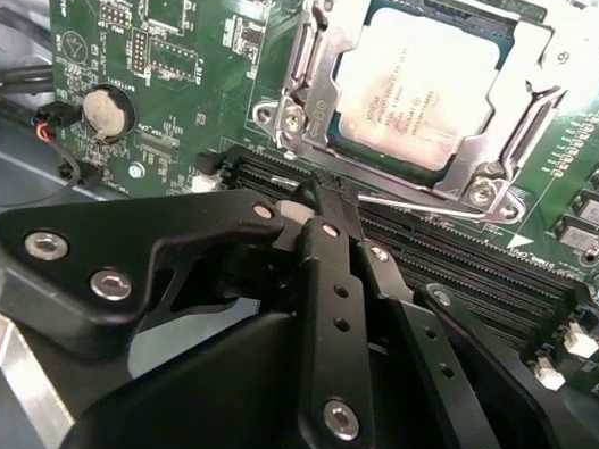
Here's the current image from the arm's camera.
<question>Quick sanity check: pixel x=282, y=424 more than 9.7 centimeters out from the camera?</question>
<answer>nope</answer>
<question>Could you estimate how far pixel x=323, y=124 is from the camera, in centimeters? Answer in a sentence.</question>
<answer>Pixel x=323, y=124 sits 15.5 centimeters from the camera.</answer>
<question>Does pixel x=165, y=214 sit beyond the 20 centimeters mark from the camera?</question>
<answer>nope</answer>
